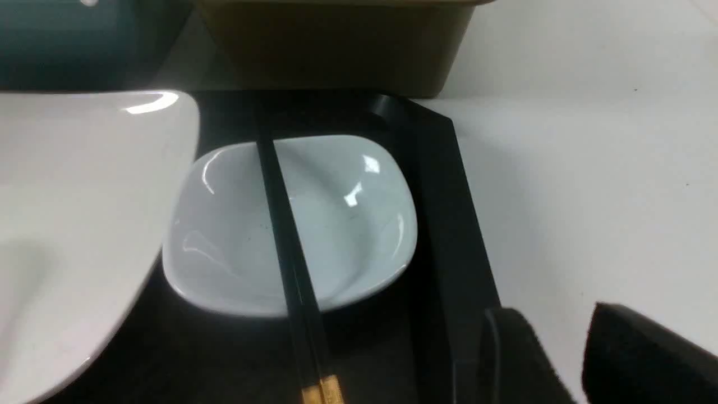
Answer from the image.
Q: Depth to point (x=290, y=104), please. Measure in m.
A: The camera is 0.397 m from point (x=290, y=104).
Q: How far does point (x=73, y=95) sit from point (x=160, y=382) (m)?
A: I get 0.230 m.
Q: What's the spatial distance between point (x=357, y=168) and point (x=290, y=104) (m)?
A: They're about 0.129 m apart.
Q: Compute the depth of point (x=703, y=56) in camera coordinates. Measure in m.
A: That's 0.461 m.
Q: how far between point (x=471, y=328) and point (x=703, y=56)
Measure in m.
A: It's about 0.398 m.
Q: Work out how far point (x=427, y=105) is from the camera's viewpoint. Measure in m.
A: Roughly 0.416 m from the viewpoint.
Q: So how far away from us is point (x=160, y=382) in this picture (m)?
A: That's 0.240 m.
